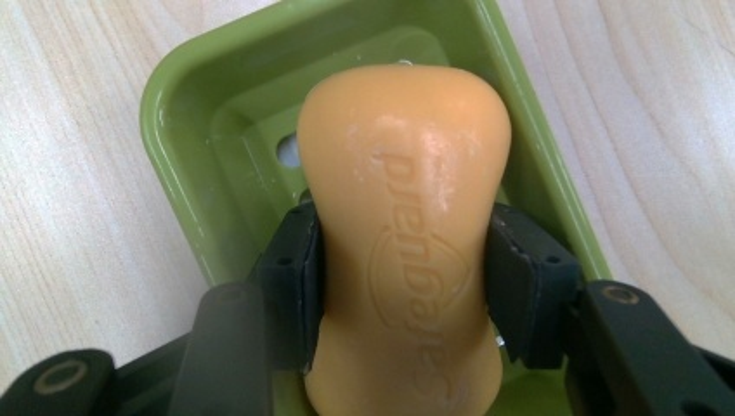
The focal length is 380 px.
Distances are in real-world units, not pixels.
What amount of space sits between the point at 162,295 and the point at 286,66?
0.085 m

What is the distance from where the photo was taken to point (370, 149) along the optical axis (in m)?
0.071

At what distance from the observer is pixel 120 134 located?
0.406 ft

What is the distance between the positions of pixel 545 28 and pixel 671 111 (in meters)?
0.054

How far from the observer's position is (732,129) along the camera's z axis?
5.27 inches

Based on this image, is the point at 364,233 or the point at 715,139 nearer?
the point at 364,233

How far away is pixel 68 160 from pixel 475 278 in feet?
0.436

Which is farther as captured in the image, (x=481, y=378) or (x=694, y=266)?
(x=694, y=266)

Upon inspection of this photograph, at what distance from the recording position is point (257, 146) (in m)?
0.114

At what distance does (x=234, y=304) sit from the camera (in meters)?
0.062

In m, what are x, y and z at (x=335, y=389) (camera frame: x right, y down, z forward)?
(-0.007, 0.038, 0.078)

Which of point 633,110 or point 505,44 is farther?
point 633,110

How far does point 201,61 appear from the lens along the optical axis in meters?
0.089

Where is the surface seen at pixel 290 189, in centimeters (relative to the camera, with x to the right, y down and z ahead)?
(-2.4, -0.5, 11.6)

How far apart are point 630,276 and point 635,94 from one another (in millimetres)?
65

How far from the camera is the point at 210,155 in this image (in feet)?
0.332

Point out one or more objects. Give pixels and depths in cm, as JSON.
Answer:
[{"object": "dish", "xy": [186, 141], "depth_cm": 9.3}]

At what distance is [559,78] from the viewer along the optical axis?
0.131 m
